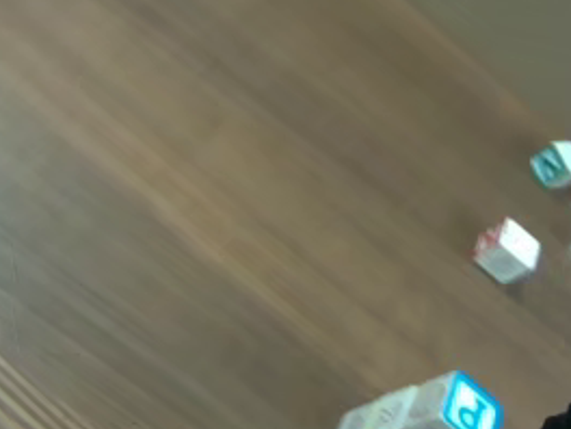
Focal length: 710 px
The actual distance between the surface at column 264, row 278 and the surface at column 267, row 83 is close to 158 millimeters.
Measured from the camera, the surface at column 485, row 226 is 562 millimeters away.
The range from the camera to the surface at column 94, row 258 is 373 millimeters.
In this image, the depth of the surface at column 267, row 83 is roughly 511 millimeters.
